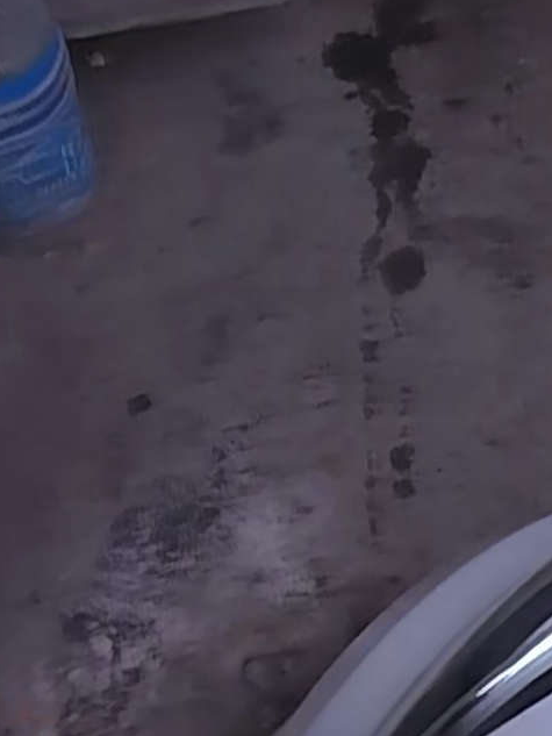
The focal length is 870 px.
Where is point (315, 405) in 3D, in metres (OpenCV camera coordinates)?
(0.061, 0.063, 1.371)

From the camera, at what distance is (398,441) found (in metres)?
1.34

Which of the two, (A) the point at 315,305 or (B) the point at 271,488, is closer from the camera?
(B) the point at 271,488

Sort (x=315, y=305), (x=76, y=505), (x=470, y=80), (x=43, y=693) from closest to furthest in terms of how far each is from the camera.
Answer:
(x=43, y=693)
(x=76, y=505)
(x=315, y=305)
(x=470, y=80)

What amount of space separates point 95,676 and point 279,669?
259 millimetres

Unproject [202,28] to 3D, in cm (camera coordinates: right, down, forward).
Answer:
(-12.5, -56.4, 152.4)

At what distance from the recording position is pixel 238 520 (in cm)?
128.5

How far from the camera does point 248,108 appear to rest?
64.71 inches

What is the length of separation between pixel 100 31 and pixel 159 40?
0.10 m

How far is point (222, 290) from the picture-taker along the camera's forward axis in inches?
57.47

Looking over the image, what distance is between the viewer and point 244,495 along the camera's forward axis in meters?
1.31

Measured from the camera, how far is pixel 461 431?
133.8 centimetres

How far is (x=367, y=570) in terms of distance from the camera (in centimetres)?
124.1

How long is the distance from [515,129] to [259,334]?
1.994 feet

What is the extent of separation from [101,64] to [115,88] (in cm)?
4.7

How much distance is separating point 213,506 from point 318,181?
0.63 m

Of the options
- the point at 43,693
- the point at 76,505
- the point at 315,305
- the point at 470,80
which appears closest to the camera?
the point at 43,693

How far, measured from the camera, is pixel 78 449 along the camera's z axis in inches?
53.61

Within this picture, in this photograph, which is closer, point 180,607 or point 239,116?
point 180,607

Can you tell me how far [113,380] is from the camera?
139.4 centimetres

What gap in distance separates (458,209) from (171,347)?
562 mm

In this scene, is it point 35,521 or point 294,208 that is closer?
point 35,521

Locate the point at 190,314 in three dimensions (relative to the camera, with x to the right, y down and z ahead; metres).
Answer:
(-0.143, -0.083, 1.443)
